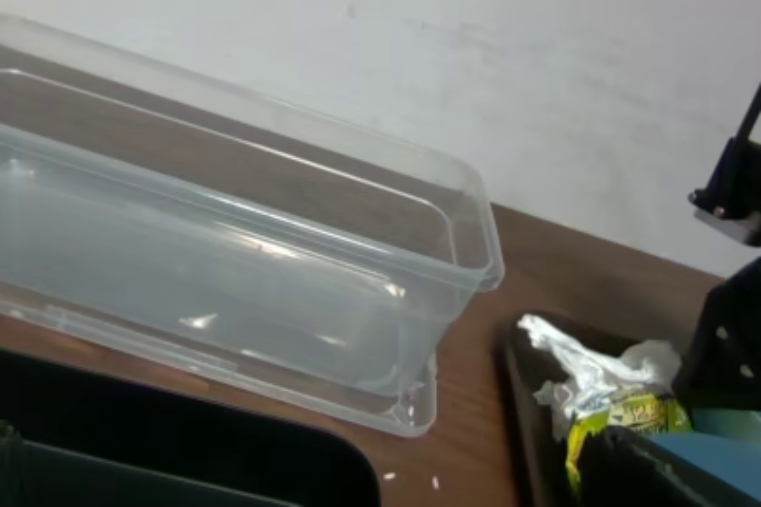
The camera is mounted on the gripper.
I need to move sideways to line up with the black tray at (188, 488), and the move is 0.05 metres to the left.
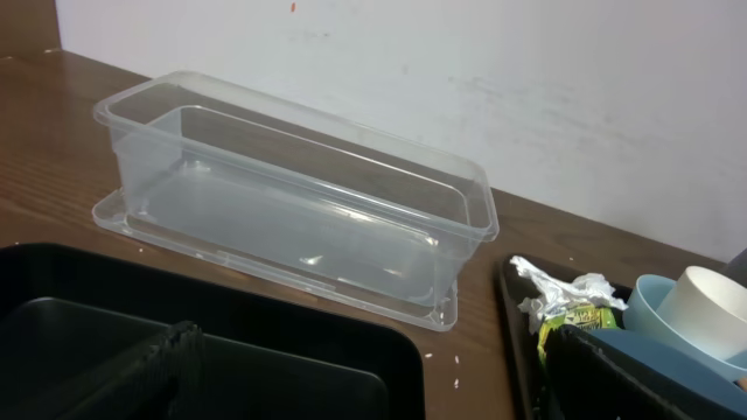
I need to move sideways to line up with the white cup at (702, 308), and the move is 0.29 metres to the right.
